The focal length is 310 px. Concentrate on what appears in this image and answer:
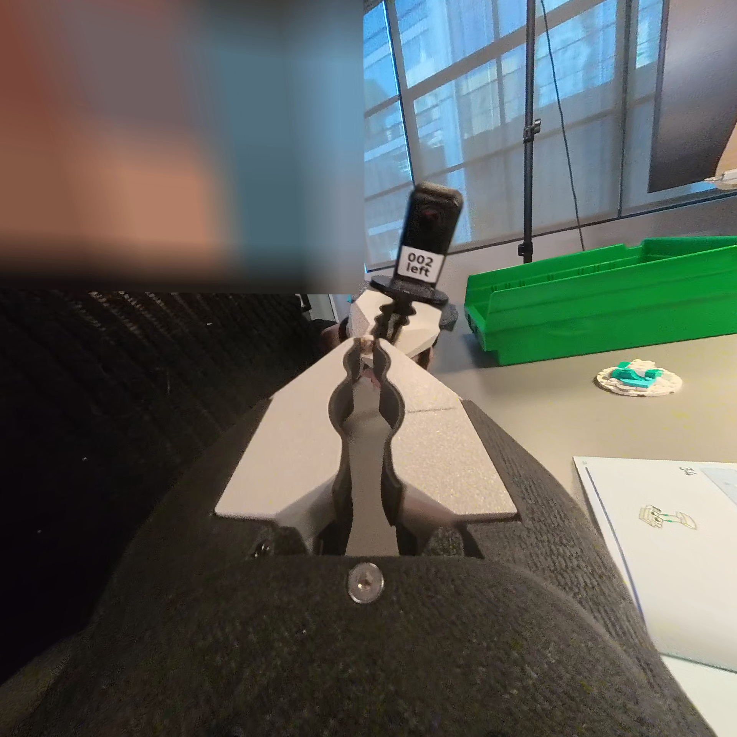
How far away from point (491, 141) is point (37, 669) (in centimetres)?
329.7

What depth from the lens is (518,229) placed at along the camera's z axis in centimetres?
263.8

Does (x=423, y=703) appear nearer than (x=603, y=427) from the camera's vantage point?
Yes

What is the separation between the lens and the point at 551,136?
2.30 m

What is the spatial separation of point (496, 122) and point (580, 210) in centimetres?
96.0

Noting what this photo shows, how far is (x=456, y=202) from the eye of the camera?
24.6 centimetres

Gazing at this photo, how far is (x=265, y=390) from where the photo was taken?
24.9 cm

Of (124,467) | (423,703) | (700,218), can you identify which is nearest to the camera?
(423,703)

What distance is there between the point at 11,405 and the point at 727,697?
29.5cm

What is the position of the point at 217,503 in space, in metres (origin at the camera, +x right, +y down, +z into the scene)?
(-0.033, 0.029, 0.067)

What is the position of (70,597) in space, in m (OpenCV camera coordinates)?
(-0.161, 0.123, 0.166)

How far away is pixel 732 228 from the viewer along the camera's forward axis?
204.0 centimetres

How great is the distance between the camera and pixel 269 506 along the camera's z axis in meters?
0.07

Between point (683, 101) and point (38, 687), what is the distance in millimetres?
1817

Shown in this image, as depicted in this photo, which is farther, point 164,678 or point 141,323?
point 141,323

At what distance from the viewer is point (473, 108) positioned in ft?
8.13

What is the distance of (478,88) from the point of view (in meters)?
2.41
